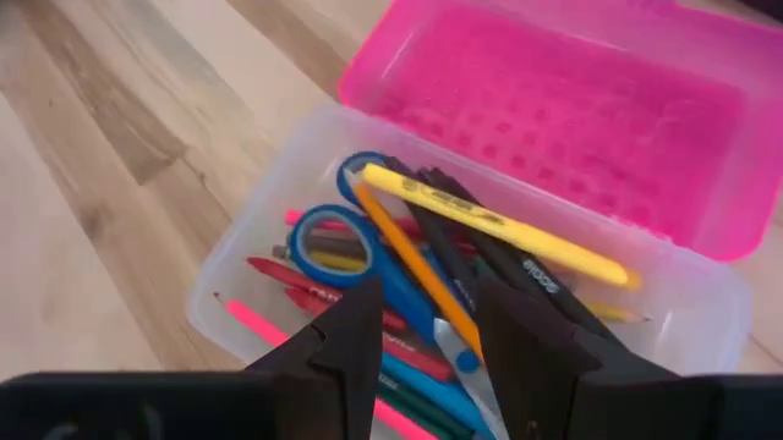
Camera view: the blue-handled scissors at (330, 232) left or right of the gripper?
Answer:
To center on the blue-handled scissors at (330, 232), the arm must translate left.
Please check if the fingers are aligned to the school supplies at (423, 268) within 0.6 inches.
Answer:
No
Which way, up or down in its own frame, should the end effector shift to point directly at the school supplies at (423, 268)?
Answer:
In the end effector's frame, pointing straight at the school supplies at (423, 268) requires the gripper to move down.
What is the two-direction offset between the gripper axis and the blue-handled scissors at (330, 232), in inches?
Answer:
Aligning the claw with the blue-handled scissors at (330, 232) in the gripper's frame takes 1.7 inches to the left and 0.9 inches down.
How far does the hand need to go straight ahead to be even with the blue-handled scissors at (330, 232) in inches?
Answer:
The approach depth from the fingertips to the blue-handled scissors at (330, 232) is about 3.9 inches.
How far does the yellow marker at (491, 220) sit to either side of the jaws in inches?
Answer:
The side offset from the fingertips to the yellow marker at (491, 220) works out to 1.3 inches to the right.
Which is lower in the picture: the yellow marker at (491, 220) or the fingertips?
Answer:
In the picture, the fingertips appear lower than the yellow marker at (491, 220).
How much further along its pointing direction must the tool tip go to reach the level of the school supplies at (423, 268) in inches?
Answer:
To be level with the school supplies at (423, 268), the gripper must still advance 2.6 inches.
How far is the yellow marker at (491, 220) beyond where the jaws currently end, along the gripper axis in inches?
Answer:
Along the tool axis, the yellow marker at (491, 220) sits beyond the tool tip by 2.8 inches.
